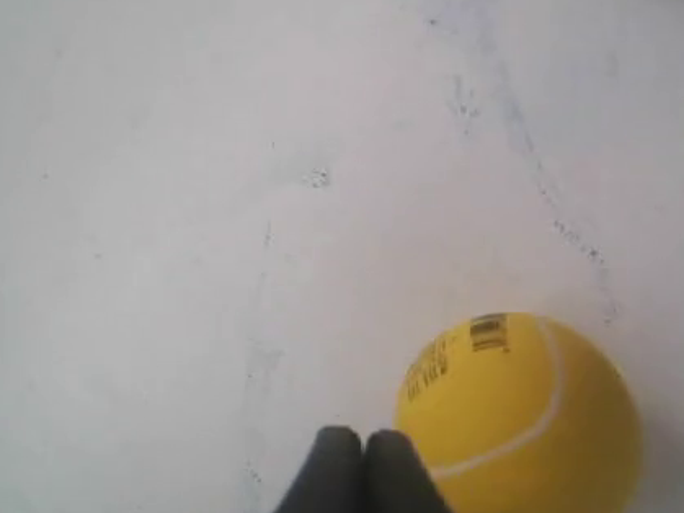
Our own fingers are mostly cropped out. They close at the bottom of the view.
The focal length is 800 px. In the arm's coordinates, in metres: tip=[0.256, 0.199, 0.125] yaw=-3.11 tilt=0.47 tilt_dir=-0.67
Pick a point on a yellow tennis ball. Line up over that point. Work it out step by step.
Yellow tennis ball: at (521, 437)
Spot straight below the gripper: (443, 420)
Gap right in the picture ≈ 0.016 m
Gap up in the picture ≈ -0.002 m
Picture right, in the arm's axes = (cos(yaw), sin(yaw)) = (cos(-3.11), sin(-3.11)) = (-1.000, -0.032)
Picture up, in the arm's axes = (-sin(yaw), cos(yaw)) = (0.032, -1.000)
Move = gap right × picture right + gap up × picture up = 0.016 × (-1.000, -0.032) + (-0.002) × (0.032, -1.000) = (-0.016, 0.001) m
New position = tip + move = (0.256, 0.199) + (-0.016, 0.001) = (0.240, 0.200) m
Distance to move = √((-0.016)² + 0.001²) = 0.016 m
Already lined up (within 0.02 m)? 0.016 < 0.02, so yes
